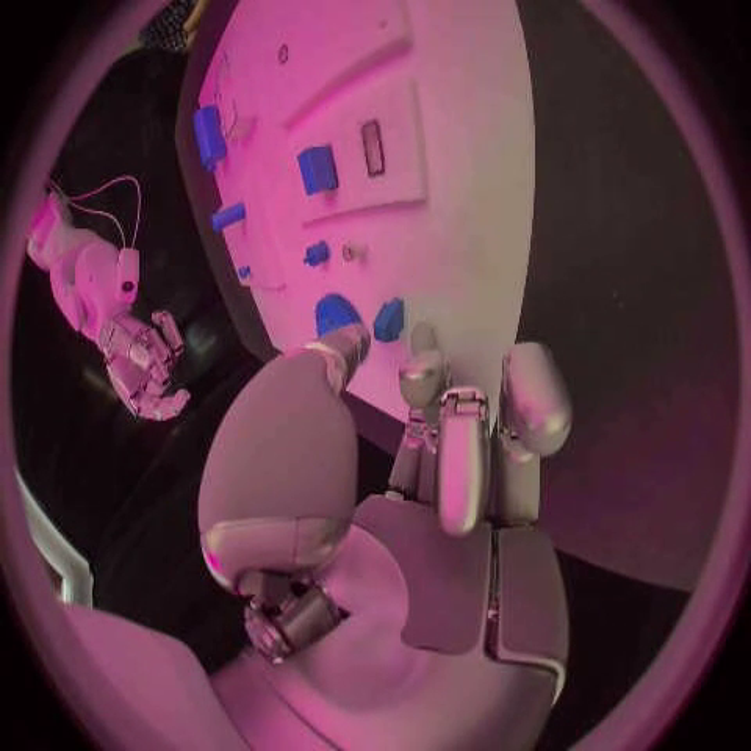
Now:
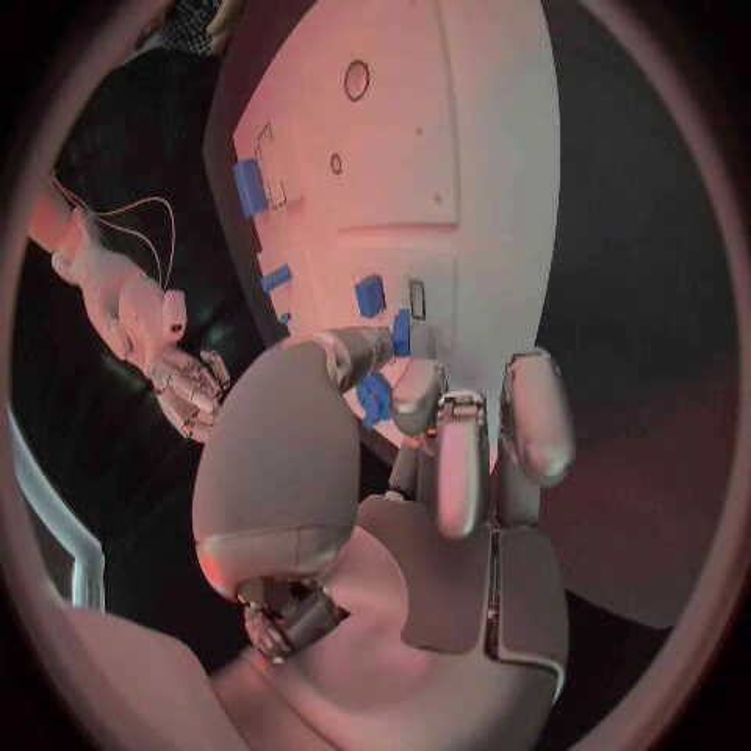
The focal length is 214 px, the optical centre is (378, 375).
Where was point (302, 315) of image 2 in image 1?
[260, 260]
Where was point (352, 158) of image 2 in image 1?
[299, 42]
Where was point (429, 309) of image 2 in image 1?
[387, 158]
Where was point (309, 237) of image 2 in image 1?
[261, 157]
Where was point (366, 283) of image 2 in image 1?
[311, 152]
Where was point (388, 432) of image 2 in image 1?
[362, 389]
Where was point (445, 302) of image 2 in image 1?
[405, 140]
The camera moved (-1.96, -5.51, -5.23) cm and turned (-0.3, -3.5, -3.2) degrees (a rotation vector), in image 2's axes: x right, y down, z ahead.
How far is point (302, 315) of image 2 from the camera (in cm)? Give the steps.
Match in image 1: (260, 260)
Lens distortion: too large to triangulate
Depth ≈ 29.4 cm
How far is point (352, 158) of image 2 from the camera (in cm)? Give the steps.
Match in image 1: (299, 42)
Lens distortion: too large to triangulate
Depth ≈ 11.5 cm
